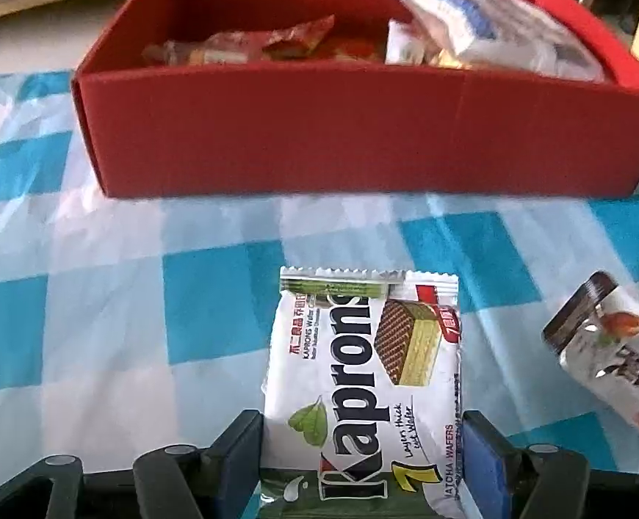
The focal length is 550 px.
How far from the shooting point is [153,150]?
239 millimetres

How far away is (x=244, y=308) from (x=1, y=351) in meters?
0.109

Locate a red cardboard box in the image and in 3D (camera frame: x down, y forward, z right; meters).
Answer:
(367, 133), at (-0.056, 0.239, 0.021)

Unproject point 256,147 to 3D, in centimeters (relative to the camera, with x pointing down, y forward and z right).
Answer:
(-5.0, 24.2, -2.8)

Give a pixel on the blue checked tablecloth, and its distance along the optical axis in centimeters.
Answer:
[0, 317], 21.6 centimeters

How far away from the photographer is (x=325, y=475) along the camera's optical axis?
0.133 meters

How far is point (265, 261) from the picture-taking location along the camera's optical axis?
23.9 cm

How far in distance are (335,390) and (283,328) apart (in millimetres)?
24

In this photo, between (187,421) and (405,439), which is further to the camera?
(187,421)

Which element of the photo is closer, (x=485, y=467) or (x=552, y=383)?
(x=485, y=467)

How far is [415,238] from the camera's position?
0.823ft

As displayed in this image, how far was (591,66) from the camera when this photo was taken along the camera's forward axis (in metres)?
0.261

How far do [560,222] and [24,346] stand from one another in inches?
10.28

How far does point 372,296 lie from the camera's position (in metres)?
0.161

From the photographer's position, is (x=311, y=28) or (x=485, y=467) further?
(x=311, y=28)

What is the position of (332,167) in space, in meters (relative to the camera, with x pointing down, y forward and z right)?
(-0.043, 0.253, 0.006)

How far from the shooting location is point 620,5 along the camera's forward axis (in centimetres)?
98.9

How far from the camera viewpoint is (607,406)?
19.9 cm

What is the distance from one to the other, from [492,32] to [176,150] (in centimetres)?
16.5
